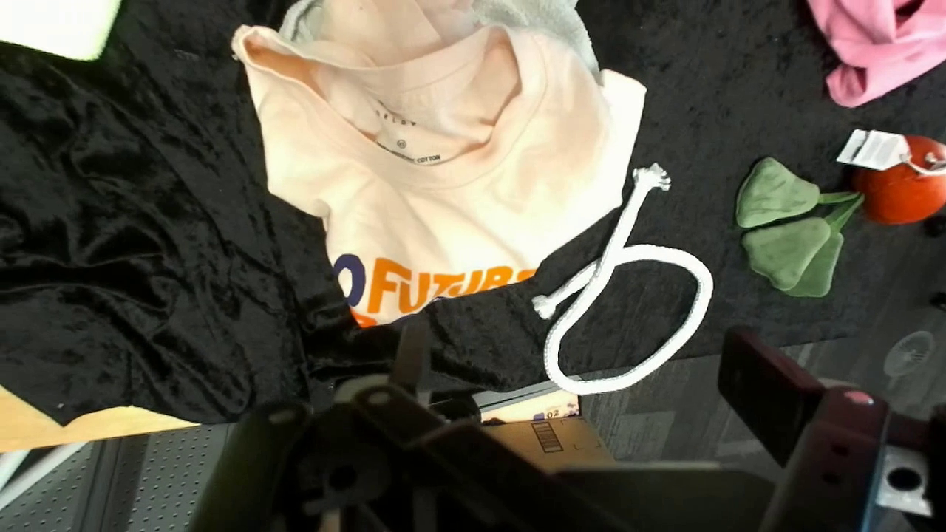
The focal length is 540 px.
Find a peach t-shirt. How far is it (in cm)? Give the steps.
Position in the image: (443, 199)
Endpoints: (268, 185), (620, 75)
Apparent span = √((620 - 268)² + (185 - 75)²) = 369 px
Actual span ≈ 23.9 cm
Distance = focal length × actual span / apparent span = 540 × 23.9 / 369 = 35.0 cm
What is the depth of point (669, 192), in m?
0.495
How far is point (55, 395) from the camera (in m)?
0.437
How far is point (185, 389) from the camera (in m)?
0.464
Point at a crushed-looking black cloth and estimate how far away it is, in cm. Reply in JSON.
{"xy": [162, 207], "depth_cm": 38.6}
